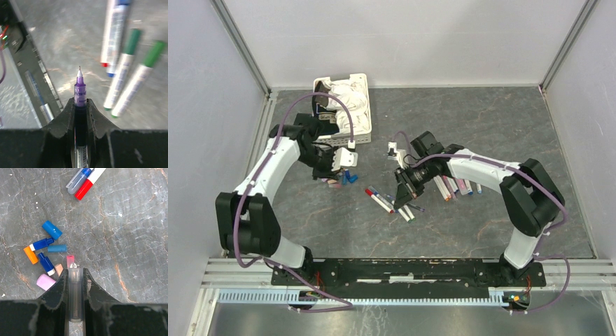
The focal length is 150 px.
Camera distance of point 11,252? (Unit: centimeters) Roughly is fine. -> 26 cm.
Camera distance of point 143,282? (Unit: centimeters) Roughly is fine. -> 27 cm.
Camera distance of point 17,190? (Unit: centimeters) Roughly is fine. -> 23 cm.
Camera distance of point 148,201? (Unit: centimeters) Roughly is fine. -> 23 cm.
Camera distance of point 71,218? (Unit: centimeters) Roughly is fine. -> 24 cm.
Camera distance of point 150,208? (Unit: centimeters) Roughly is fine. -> 23 cm.
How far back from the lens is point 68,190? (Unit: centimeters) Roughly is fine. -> It's roughly 22 cm from the lens.
